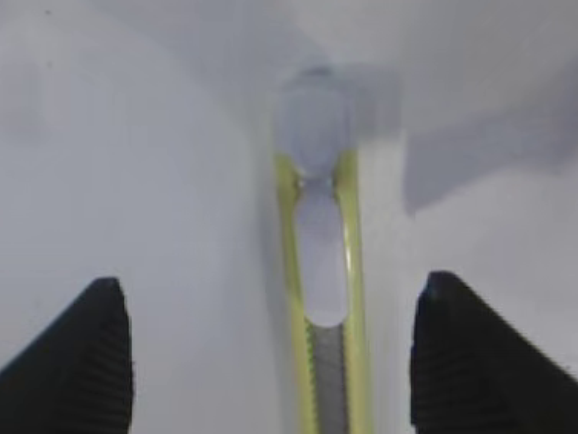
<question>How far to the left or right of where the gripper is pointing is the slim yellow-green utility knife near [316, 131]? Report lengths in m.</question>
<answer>right by 0.010 metres</answer>
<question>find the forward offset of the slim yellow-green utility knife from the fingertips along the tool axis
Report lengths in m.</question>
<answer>0.024 metres</answer>
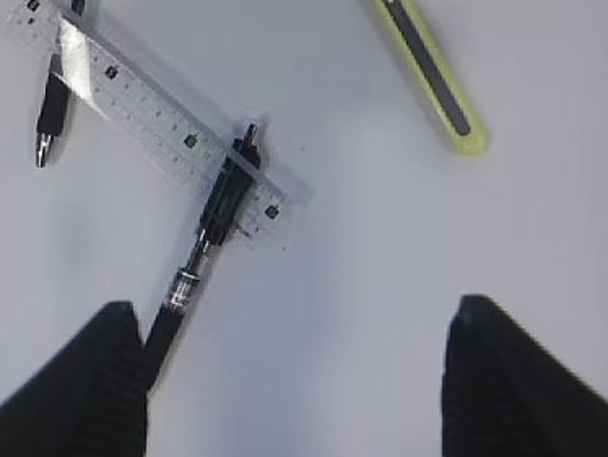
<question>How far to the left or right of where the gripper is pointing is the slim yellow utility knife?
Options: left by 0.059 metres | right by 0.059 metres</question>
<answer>right by 0.059 metres</answer>
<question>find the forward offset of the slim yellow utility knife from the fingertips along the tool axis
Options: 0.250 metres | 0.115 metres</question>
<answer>0.250 metres</answer>
